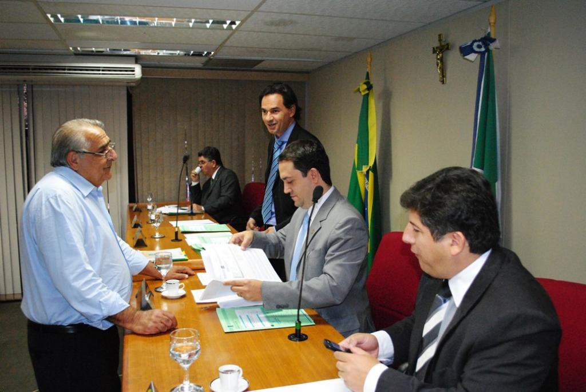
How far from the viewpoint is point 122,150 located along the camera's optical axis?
5688 mm

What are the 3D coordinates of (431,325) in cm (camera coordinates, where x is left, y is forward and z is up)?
(-40, 140, -38)

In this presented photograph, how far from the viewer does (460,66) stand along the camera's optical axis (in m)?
3.31

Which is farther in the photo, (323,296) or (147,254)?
(147,254)

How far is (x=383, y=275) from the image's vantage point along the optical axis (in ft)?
7.53

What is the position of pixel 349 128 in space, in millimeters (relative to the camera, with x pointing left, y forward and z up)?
(-588, 4980, 697)

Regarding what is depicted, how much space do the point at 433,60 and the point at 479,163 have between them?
1069mm

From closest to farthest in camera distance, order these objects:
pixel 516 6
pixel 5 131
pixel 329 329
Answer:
pixel 329 329 → pixel 516 6 → pixel 5 131

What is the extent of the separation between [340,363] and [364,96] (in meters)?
3.22

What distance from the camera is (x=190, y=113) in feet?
19.8

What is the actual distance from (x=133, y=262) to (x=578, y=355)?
1878mm

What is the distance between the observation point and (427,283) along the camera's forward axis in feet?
5.05

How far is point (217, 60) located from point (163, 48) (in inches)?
29.7

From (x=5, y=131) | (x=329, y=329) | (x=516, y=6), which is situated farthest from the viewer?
(x=5, y=131)

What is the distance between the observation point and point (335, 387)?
1340 millimetres

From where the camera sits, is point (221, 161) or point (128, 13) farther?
point (221, 161)

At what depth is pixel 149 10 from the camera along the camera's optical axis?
3.10 meters

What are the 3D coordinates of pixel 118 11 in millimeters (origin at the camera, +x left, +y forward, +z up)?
(1136, 3135, 1201)

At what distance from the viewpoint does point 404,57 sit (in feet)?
12.9

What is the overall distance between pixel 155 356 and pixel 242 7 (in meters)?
2.24

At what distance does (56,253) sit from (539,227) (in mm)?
2474

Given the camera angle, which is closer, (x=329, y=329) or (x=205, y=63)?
(x=329, y=329)

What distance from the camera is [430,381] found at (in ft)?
4.23
